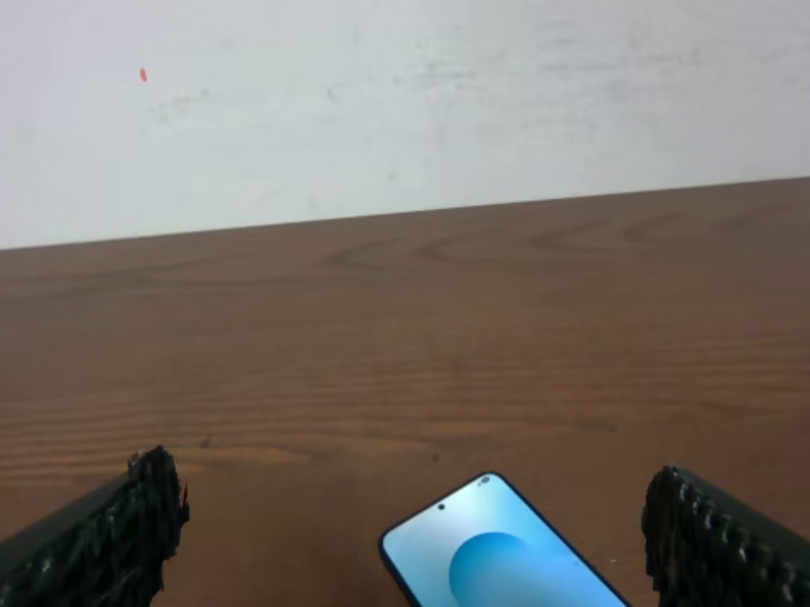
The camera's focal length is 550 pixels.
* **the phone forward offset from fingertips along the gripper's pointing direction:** 105mm
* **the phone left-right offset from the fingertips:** right by 28mm
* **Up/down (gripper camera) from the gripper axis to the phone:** down
